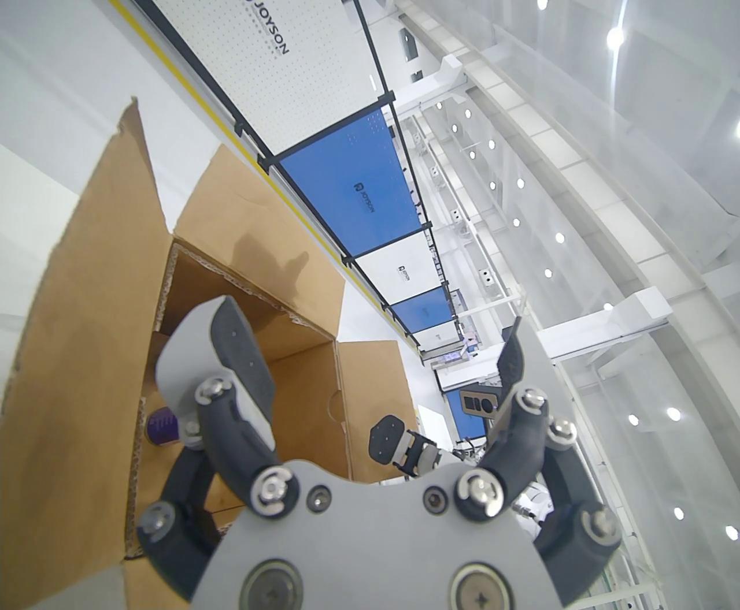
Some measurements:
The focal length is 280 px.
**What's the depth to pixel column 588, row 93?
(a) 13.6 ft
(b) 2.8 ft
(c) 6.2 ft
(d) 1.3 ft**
a

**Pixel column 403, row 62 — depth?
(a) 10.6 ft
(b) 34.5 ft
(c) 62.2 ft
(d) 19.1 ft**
d

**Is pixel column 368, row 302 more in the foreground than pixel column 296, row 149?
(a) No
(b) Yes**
a

